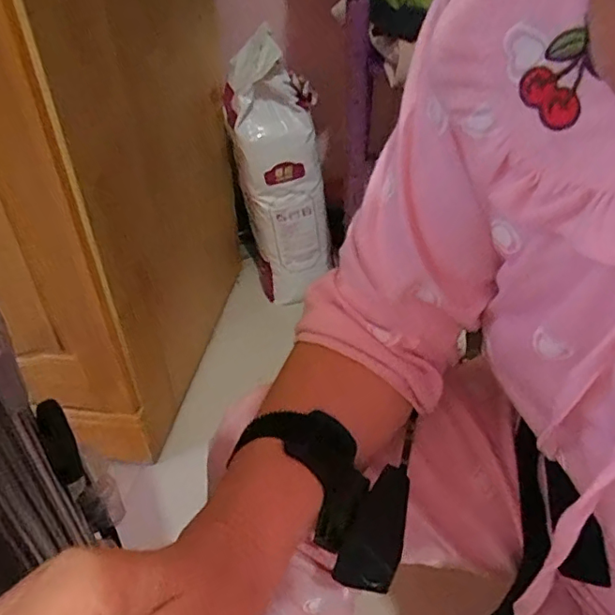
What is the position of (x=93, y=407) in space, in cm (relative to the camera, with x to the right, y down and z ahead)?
(-33.3, 15.5, 84.0)

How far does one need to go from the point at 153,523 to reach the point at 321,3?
0.928m

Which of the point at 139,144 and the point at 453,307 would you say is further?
the point at 139,144

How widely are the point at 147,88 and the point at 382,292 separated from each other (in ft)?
2.581

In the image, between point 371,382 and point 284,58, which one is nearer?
point 371,382

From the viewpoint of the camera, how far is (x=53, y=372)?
0.809m

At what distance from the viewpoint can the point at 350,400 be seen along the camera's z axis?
1.145ft

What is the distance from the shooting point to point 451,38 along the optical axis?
0.234 m

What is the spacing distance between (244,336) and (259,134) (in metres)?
0.432

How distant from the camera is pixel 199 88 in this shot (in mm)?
1105

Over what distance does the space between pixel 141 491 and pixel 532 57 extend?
88.0 centimetres

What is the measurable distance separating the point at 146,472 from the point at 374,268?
720 mm

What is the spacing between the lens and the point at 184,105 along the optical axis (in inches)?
42.80

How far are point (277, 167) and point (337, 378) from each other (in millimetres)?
754

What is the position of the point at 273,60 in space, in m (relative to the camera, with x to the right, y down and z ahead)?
(-0.061, -0.437, 0.957)

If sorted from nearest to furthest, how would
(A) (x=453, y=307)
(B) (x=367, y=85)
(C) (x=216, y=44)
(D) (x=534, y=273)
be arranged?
1. (D) (x=534, y=273)
2. (A) (x=453, y=307)
3. (B) (x=367, y=85)
4. (C) (x=216, y=44)

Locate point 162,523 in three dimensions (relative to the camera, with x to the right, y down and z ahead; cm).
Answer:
(-24.5, 36.6, 91.5)

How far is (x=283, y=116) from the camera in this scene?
998mm

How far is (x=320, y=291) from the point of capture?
0.371 meters

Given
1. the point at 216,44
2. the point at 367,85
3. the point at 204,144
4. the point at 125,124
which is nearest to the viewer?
the point at 367,85

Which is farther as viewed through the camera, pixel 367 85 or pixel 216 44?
pixel 216 44

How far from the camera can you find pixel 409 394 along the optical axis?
35.2cm

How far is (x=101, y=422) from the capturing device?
2.775ft
